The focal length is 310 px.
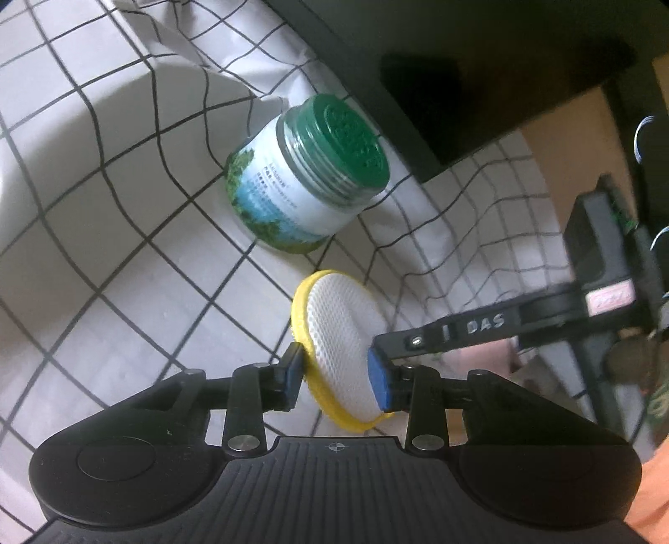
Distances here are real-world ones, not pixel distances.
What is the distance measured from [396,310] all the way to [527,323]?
16.2 cm

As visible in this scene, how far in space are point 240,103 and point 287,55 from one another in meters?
0.079

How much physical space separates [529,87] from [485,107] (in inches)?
1.37

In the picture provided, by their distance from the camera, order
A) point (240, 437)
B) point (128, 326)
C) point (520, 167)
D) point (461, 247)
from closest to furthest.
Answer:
1. point (240, 437)
2. point (128, 326)
3. point (520, 167)
4. point (461, 247)

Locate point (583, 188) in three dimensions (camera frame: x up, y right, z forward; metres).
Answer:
(0.105, 0.297, 0.278)

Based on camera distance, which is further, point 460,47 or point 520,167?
point 520,167

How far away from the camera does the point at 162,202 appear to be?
5.85 inches

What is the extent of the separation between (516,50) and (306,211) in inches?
6.46

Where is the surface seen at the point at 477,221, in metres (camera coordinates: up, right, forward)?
(0.060, 0.152, 0.313)

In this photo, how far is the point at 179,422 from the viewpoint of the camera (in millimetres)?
61

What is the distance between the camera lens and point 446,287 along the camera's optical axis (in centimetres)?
33.6

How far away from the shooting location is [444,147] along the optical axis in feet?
0.591

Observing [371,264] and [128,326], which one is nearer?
[128,326]

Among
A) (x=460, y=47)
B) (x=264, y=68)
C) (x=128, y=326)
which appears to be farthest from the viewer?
(x=264, y=68)

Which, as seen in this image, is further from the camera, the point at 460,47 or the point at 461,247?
the point at 461,247

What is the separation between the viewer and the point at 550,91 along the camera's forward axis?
138mm

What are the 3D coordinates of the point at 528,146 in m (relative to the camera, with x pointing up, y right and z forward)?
(0.121, 0.179, 0.235)

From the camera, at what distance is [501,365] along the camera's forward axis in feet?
1.047

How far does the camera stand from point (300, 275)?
21.2cm

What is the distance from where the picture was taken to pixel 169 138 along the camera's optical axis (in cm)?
14.7

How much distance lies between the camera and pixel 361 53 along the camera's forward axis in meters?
0.155

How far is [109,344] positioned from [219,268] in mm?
76

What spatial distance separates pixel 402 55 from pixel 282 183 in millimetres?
107
